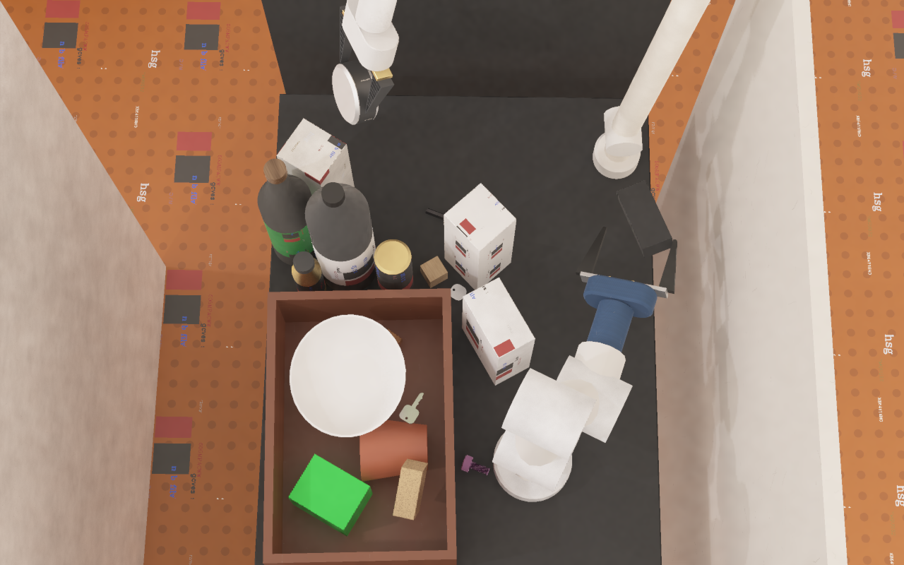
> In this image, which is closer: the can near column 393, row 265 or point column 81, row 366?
can near column 393, row 265
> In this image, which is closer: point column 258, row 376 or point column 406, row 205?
point column 406, row 205
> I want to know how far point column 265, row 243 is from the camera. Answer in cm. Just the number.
317
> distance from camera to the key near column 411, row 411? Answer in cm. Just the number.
203
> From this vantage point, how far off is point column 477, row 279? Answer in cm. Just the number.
209
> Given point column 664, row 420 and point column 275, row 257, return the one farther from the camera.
point column 664, row 420
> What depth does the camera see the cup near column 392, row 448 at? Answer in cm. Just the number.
200
